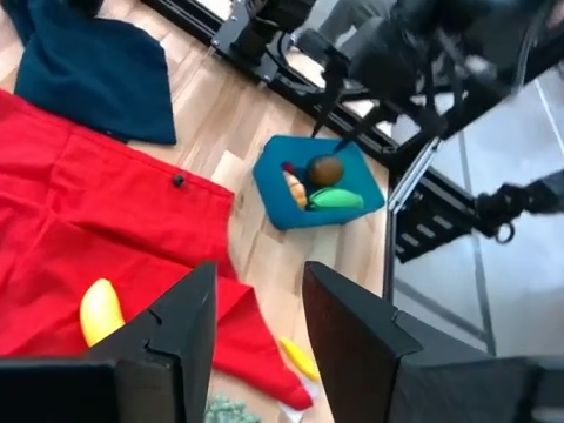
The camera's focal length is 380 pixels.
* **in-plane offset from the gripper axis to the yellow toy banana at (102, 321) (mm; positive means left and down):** +130, +158
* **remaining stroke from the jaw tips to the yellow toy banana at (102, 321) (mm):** 200
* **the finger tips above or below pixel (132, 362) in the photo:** above
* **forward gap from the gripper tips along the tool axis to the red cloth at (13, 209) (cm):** 26.2
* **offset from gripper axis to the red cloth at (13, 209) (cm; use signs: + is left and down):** +23.0, +7.0
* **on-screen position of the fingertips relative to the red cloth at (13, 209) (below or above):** below
